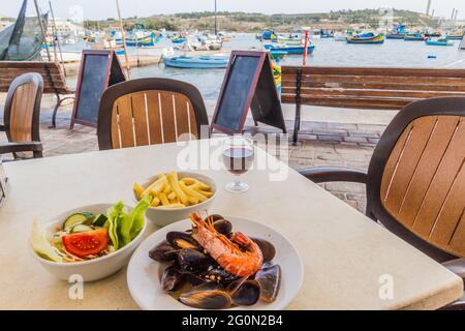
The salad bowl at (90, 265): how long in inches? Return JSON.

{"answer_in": 6.3}

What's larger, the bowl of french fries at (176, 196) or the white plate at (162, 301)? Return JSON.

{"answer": "white plate"}

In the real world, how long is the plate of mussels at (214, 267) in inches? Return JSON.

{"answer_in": 10.0}

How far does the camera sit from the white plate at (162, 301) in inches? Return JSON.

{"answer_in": 22.4}

